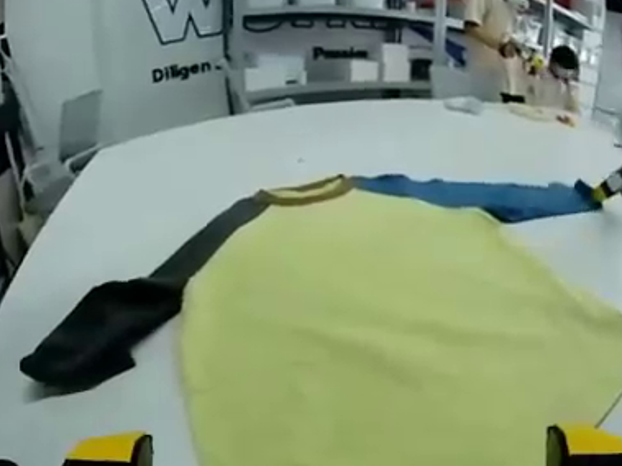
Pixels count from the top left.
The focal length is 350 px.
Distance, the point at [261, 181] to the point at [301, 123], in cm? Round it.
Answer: 41 cm.
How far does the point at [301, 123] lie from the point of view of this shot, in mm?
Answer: 883 mm.
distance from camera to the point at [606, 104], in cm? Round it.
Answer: 320 cm.
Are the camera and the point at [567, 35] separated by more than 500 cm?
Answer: No.
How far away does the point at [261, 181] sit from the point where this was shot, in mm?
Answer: 529 mm.
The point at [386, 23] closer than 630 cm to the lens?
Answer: Yes.
